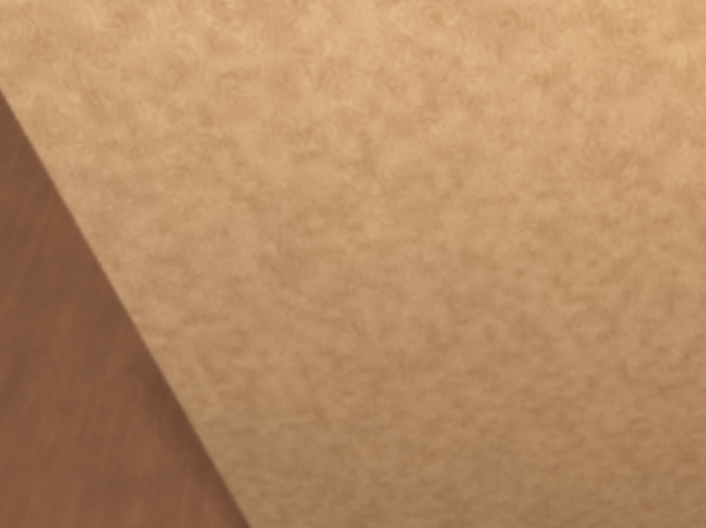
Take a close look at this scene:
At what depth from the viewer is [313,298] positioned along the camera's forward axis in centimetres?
64.0

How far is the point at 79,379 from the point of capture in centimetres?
165.4

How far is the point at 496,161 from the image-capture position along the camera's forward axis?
0.55m

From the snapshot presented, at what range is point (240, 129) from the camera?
0.54 metres
